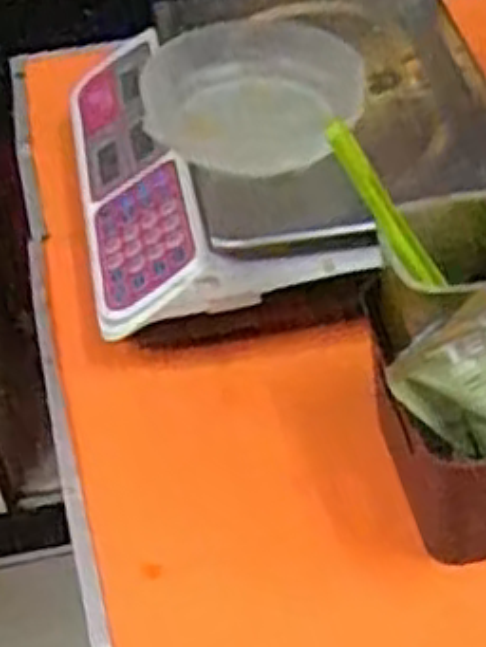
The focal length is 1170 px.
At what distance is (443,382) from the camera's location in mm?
627

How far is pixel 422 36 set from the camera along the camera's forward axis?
1038 millimetres

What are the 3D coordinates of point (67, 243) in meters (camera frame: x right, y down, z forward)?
(-0.133, -0.059, 0.909)

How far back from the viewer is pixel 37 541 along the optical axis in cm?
159.0

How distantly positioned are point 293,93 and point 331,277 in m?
0.161

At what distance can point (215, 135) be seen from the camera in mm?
861

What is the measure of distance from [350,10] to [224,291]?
13.15 inches

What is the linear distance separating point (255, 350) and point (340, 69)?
0.217 meters

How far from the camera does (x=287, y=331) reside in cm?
83.6

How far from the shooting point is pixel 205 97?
2.914 ft

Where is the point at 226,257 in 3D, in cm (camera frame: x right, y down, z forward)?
(-1.0, -4.3, 78.5)

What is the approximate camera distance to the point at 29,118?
1.082 metres

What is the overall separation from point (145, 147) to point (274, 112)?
0.098 meters

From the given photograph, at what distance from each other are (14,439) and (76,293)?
2.430 ft

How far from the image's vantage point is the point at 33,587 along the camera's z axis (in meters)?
1.615

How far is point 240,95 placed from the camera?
0.892 m

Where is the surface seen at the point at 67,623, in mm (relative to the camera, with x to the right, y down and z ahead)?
(-247, 421, 1620)
